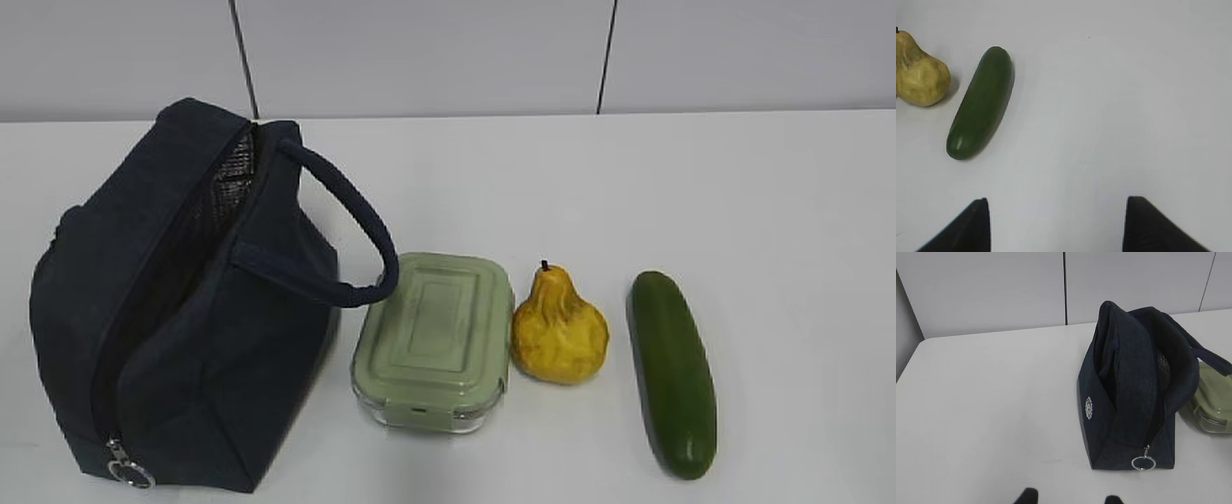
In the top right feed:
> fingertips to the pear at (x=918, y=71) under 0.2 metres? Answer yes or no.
no
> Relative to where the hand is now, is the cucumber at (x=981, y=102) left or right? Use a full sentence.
With the gripper as reference, the cucumber at (x=981, y=102) sits to the left.
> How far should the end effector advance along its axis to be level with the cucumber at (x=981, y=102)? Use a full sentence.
Measured along the approach axis, the fingertips are short of the cucumber at (x=981, y=102) by 0.305 metres.
